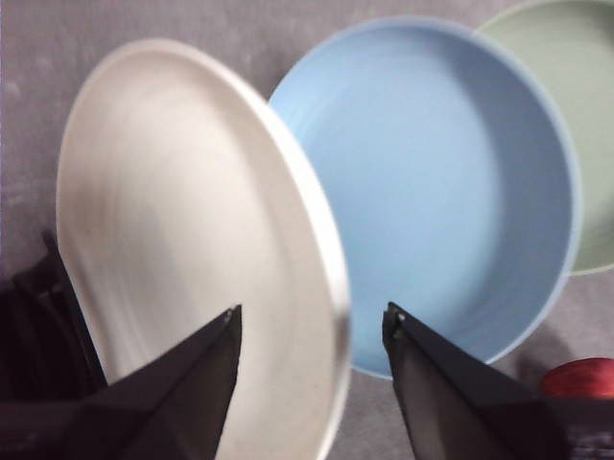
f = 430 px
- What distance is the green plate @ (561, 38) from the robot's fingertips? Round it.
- 31 centimeters.
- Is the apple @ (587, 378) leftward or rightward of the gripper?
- Right.
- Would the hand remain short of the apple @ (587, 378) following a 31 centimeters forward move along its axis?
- No.
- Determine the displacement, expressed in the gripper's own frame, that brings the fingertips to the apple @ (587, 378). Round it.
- 20 centimeters to the right; 14 centimeters down; 14 centimeters forward.
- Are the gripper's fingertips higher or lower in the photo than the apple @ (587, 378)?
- Higher.
